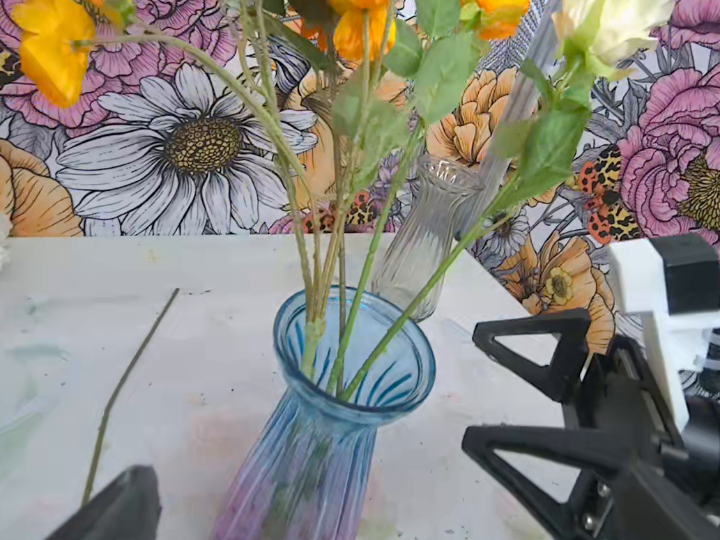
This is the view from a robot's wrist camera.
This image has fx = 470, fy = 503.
Lining up with the purple vase — what's the left/right and up/down move for the gripper?
[1] left: 2 in and up: 8 in
[2] right: 2 in and up: 8 in
[3] right: 2 in and down: 8 in
[4] left: 2 in and down: 8 in
4
How far must the jaws travel forward to reach the level of the purple vase?
[1] 3 in
[2] 5 in
[3] 8 in
[4] 12 in
2
